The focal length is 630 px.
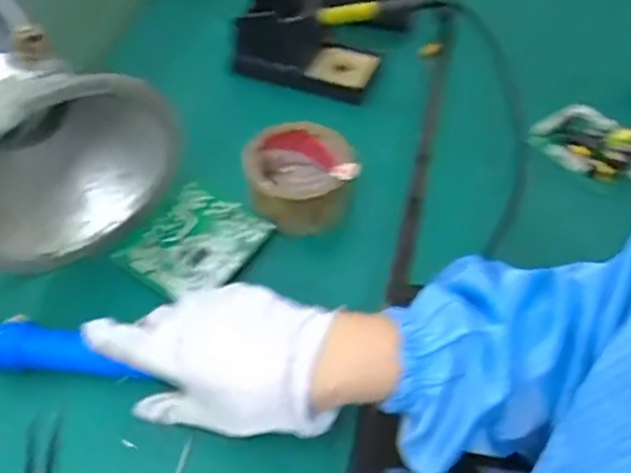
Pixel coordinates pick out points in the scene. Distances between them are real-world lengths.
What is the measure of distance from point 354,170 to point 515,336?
19.6 centimetres

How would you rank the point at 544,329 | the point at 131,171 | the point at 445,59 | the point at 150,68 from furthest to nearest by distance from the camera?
1. the point at 150,68
2. the point at 445,59
3. the point at 131,171
4. the point at 544,329

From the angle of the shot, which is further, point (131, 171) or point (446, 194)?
point (446, 194)

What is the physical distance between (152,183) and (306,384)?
226 mm

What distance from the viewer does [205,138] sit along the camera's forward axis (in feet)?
2.349

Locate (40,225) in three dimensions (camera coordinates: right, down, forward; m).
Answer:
(-0.221, -0.009, 0.496)

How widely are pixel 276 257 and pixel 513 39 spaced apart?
0.696 metres

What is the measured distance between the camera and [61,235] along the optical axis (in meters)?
0.498

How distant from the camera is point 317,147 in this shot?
1.809 feet

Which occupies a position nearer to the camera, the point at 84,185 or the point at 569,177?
the point at 84,185

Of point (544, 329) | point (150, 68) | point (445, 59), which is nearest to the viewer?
point (544, 329)

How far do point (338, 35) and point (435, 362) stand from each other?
44.8 centimetres

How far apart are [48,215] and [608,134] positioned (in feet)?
1.738

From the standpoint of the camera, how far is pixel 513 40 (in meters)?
1.028

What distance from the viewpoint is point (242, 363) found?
0.365 meters

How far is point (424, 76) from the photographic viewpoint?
65.7cm

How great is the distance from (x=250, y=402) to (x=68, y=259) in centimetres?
22.5

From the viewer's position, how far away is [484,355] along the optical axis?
362 millimetres

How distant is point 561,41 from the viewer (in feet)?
3.364

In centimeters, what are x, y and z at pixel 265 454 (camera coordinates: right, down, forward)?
(-3.3, 14.3, 41.0)

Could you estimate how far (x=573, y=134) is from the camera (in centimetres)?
64.0

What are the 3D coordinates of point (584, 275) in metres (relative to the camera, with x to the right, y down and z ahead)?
(0.159, 0.023, 0.377)

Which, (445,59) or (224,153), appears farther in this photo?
(224,153)
